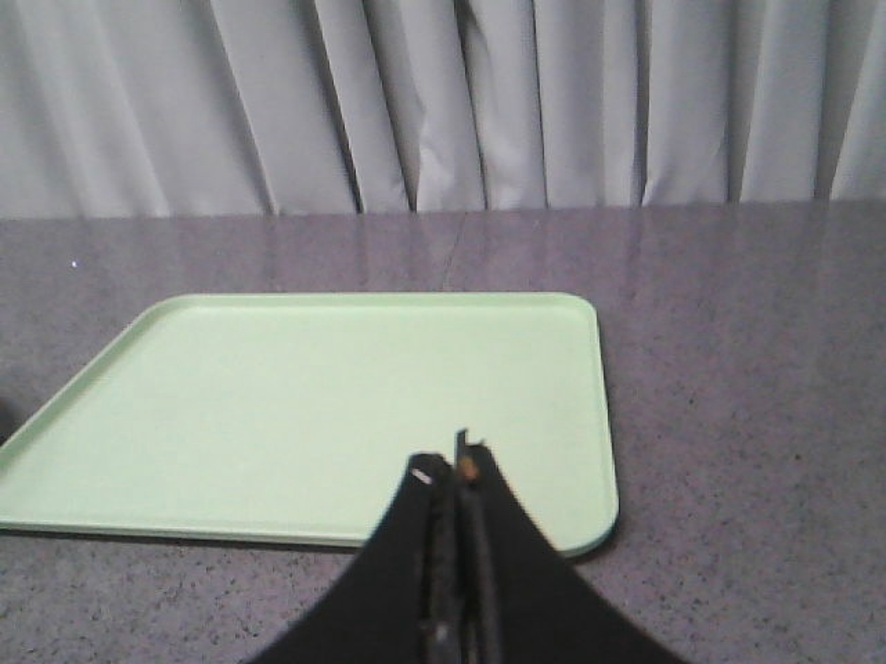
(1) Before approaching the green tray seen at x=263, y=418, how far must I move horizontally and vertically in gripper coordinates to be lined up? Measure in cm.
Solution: 12.1 to the left and 15.0 down
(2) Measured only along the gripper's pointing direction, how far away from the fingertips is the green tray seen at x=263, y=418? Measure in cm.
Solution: 29.9
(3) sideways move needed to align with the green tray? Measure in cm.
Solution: 12.1 to the left
